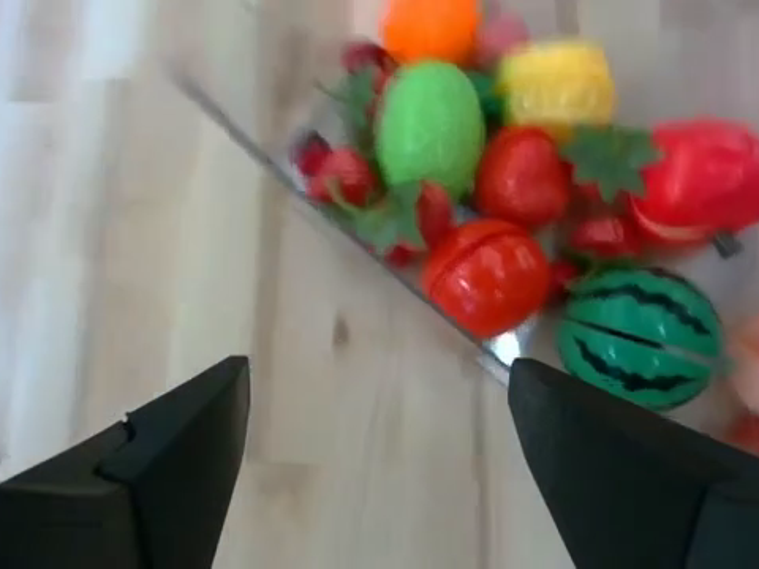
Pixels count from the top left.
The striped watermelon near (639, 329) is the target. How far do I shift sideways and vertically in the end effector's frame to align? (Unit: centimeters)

right 11.2 cm, then down 3.0 cm

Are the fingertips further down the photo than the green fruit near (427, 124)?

yes

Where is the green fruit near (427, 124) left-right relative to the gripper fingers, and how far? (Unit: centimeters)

right 3.1 cm

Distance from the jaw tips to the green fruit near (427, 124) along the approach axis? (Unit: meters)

0.148 m

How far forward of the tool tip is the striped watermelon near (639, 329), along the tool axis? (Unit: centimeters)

9.1 cm

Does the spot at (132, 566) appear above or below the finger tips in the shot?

below

